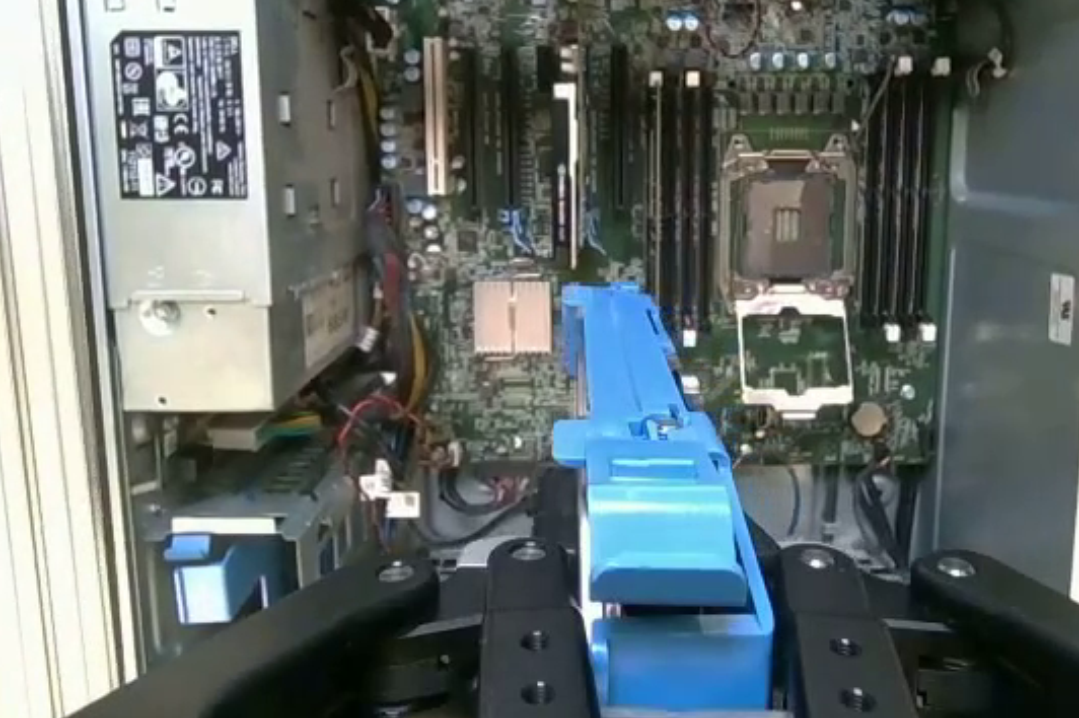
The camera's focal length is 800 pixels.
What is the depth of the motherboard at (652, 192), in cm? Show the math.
Physical size ~ 30.7 cm
Endpoints: (400, 192), (944, 192)
Size in the image = 944 - 400 = 544 px
Distance = focal length * physical size / size in the image = 800 * 30.7 / 544 = 45.1 cm
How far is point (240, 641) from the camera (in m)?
0.09
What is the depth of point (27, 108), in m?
0.47
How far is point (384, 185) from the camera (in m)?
0.45
